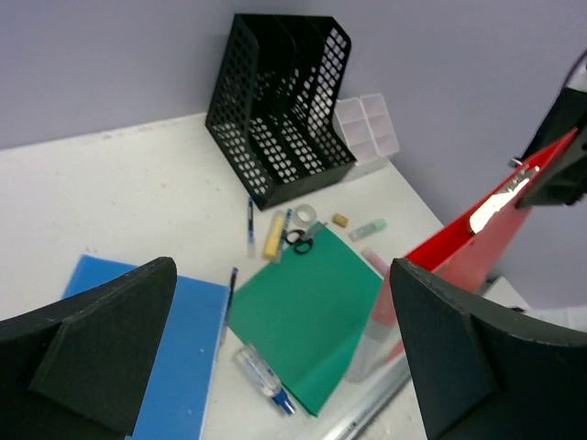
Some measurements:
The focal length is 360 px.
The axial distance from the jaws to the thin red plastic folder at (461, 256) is 7.1 centimeters.
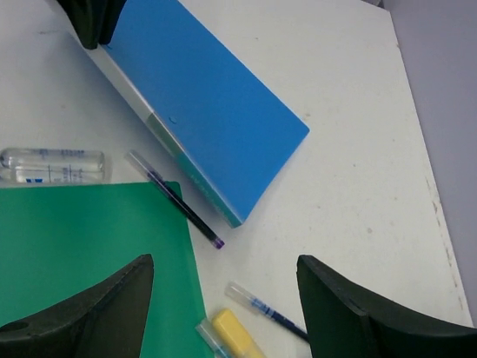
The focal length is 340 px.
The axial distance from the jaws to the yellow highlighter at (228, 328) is 5.4 centimeters.
